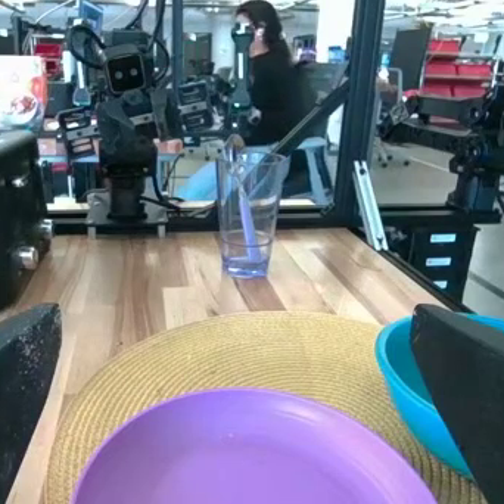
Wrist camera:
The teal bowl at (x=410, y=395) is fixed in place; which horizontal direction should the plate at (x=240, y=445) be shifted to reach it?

Right

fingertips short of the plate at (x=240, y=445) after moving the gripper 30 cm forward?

No

